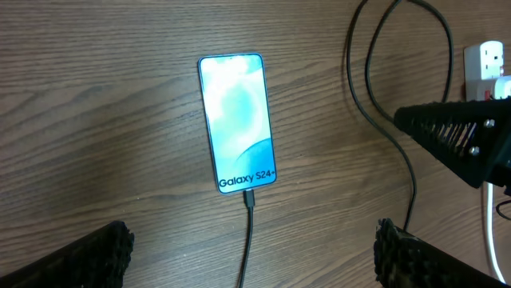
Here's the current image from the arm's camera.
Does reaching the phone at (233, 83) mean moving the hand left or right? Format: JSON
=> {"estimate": "left"}
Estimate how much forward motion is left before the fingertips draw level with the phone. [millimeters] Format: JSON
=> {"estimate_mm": 228}
